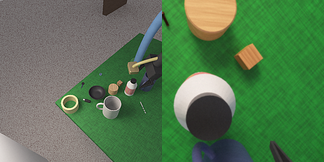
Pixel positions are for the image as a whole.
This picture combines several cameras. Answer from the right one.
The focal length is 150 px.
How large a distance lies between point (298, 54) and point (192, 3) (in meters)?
0.17

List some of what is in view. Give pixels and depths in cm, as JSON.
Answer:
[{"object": "cylinder", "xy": [210, 17], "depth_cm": 15.9}, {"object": "block", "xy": [248, 57], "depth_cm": 20.0}, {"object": "bottle", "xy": [205, 106], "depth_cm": 9.5}, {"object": "bolt", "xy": [164, 18], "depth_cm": 18.2}]

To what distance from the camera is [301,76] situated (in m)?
0.26

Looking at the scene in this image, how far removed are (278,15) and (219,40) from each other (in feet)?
0.32

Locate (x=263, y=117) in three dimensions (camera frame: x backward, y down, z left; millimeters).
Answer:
(-241, 56, -30)

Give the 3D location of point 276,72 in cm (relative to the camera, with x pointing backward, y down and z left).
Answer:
(-24.1, -1.3, -4.9)

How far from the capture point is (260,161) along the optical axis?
0.24 m

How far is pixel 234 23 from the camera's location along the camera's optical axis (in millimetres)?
215

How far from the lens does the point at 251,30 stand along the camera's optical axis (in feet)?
0.74

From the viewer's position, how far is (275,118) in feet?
0.81

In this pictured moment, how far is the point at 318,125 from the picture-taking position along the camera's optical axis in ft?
0.89

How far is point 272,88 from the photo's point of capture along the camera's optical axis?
24.2 centimetres

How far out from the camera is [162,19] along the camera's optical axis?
0.610 feet
